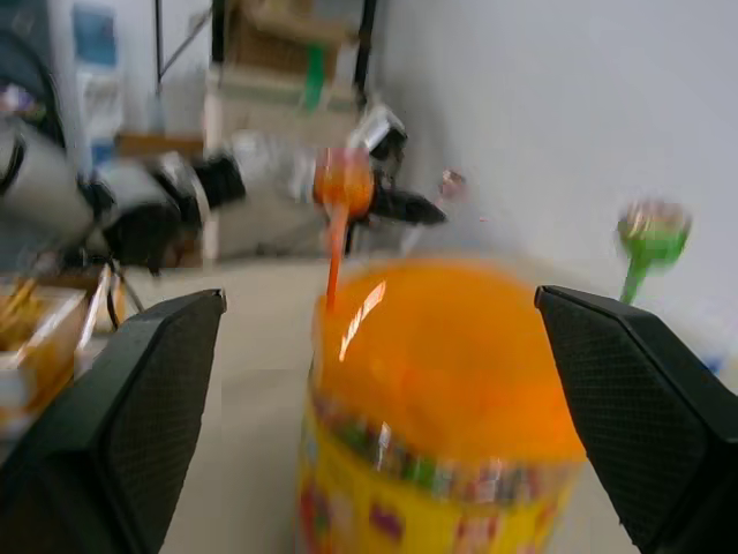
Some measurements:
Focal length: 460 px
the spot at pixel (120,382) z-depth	0.061 metres
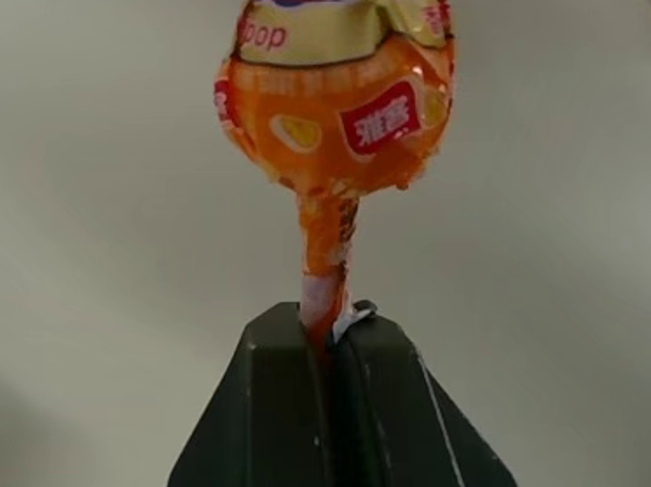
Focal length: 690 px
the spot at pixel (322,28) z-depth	0.076 metres
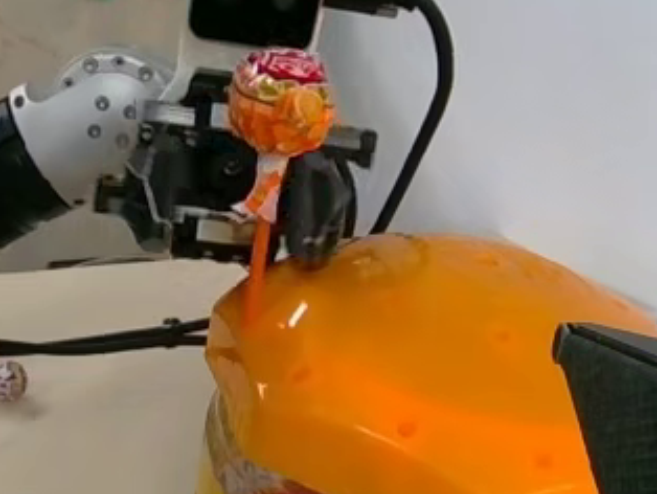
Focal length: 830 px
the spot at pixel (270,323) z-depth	0.202 metres
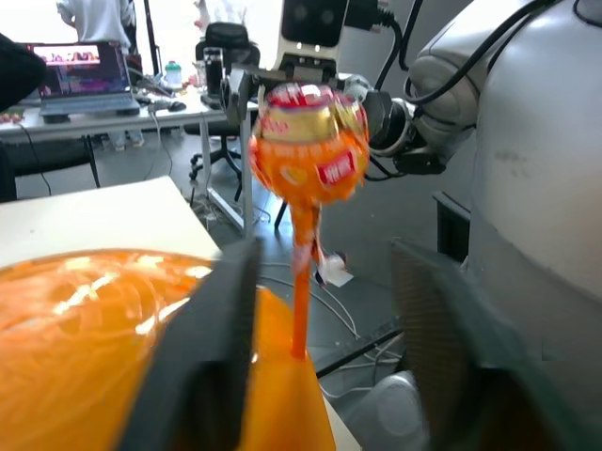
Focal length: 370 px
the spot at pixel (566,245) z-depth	0.256 metres
